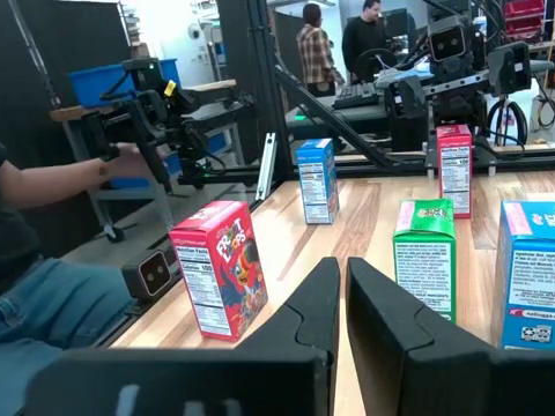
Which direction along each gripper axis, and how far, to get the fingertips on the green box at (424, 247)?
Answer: right by 70 mm / down by 59 mm / forward by 136 mm
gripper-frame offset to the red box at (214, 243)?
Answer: left by 93 mm / down by 87 mm / forward by 202 mm
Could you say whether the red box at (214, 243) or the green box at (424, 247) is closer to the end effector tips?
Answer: green box
